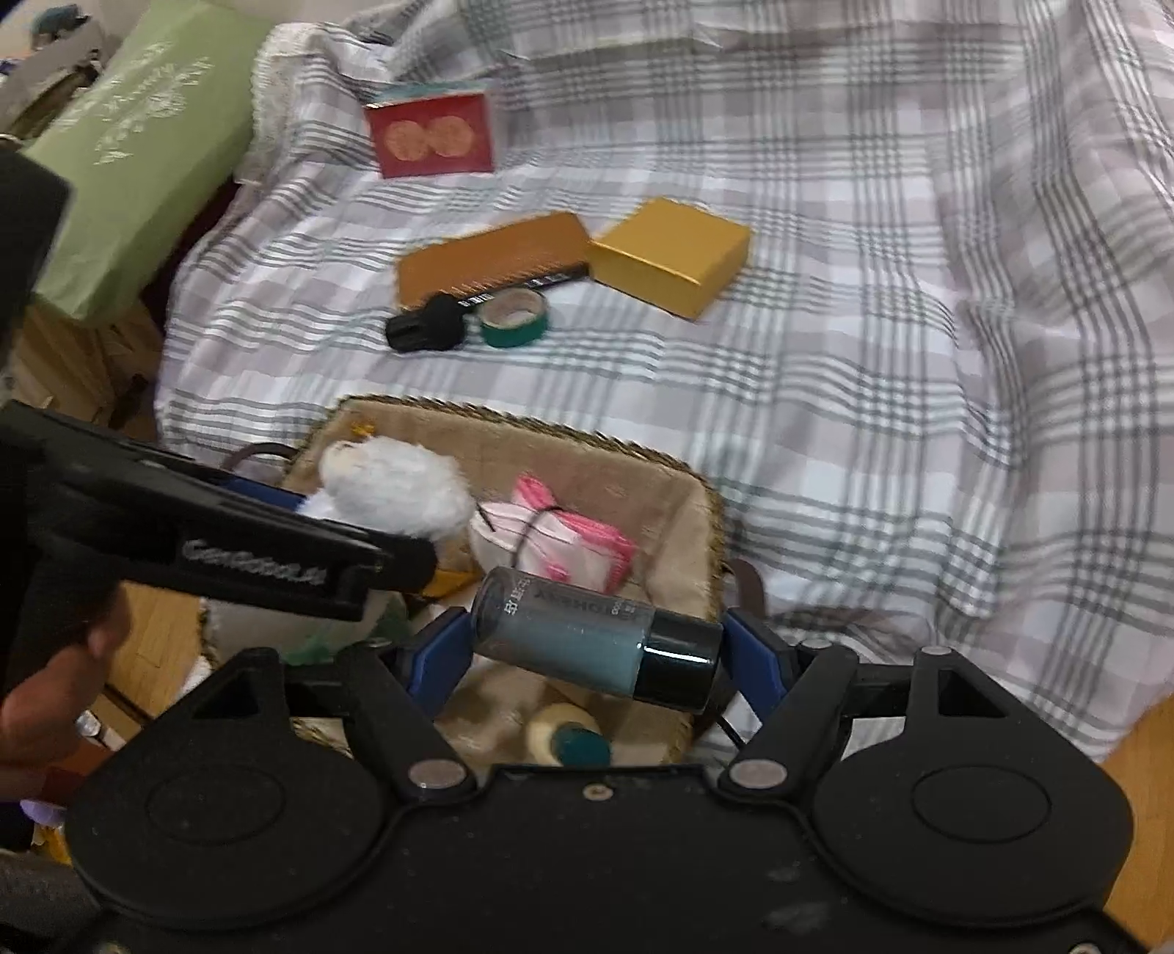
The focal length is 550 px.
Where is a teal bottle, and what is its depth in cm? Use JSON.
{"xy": [588, 639], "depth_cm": 12.7}
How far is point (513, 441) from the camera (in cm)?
29.8
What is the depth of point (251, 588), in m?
0.096
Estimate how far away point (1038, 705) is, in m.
0.216
